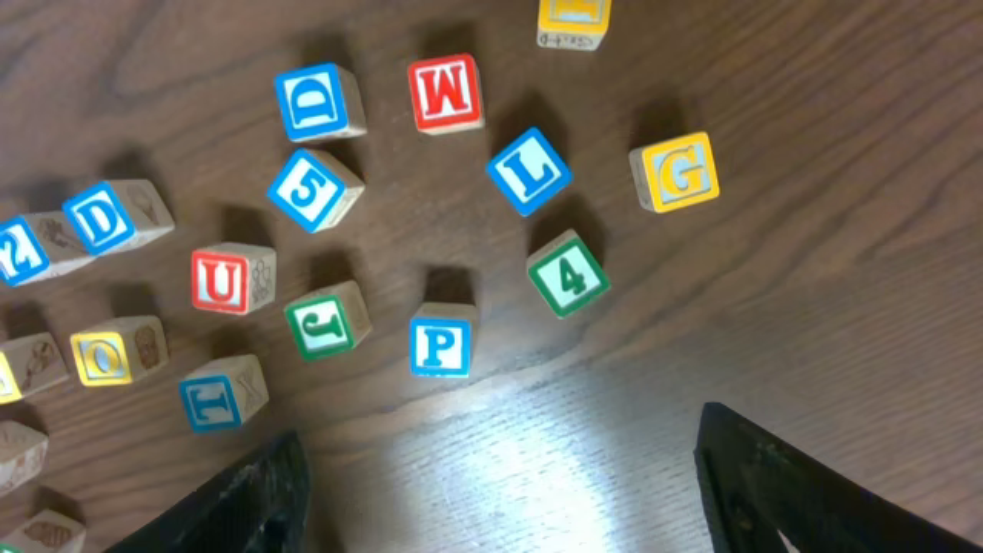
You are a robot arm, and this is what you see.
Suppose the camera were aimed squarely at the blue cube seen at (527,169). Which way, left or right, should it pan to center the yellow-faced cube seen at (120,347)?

left

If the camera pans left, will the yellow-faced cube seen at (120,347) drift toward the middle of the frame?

yes

